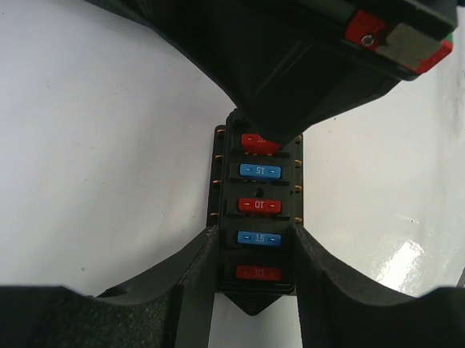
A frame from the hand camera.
Looking through the camera, the red plastic fuse at (248, 272) is about 5.2 inches away.
